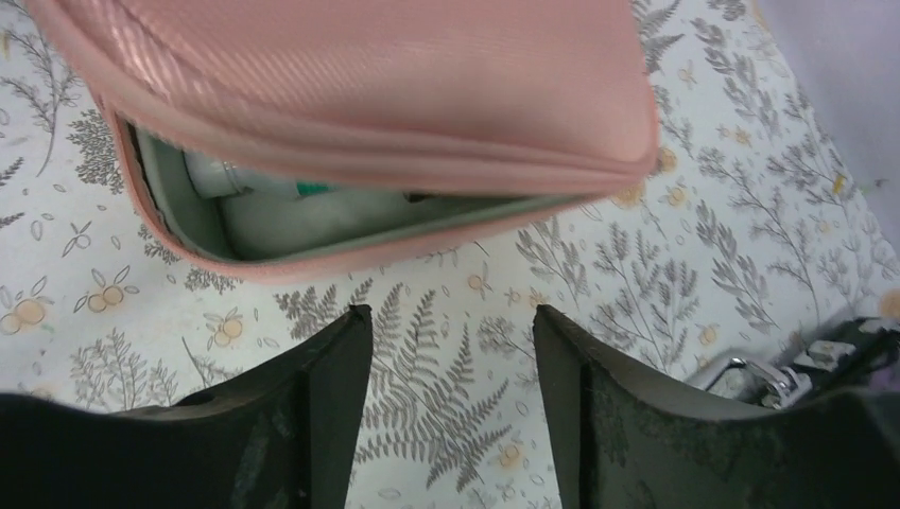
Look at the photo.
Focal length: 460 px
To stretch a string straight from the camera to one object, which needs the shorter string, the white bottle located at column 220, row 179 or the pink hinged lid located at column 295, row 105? The pink hinged lid
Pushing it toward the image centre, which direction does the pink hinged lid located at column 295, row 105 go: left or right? Right
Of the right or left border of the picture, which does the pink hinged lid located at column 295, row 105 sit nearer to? Left
